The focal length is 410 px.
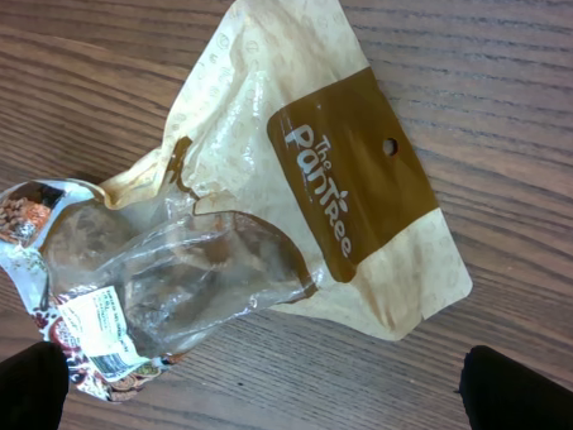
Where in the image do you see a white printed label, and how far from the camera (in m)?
[100,328], 0.191 m

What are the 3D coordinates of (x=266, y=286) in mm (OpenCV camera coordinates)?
(-8, 29, 166)

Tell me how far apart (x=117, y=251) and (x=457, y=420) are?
0.19m

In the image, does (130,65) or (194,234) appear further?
(130,65)

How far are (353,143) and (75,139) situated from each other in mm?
147

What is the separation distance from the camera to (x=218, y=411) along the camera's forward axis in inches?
9.04

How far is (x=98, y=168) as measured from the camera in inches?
8.35

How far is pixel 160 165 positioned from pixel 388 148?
10.6 centimetres

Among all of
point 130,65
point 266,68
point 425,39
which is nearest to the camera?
point 266,68

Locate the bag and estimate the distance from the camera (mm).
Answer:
[246, 216], 169 mm

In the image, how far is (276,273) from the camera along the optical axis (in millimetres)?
165

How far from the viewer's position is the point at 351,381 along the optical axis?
0.21 m

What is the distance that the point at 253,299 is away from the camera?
16.7cm

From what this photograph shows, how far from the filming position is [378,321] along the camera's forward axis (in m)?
0.17

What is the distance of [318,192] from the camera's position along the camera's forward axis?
0.15 metres

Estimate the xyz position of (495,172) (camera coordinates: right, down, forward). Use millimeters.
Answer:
(90, -18, 181)

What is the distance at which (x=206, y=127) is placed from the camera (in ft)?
0.54

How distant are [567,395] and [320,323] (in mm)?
144

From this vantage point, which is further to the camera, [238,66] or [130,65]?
[130,65]
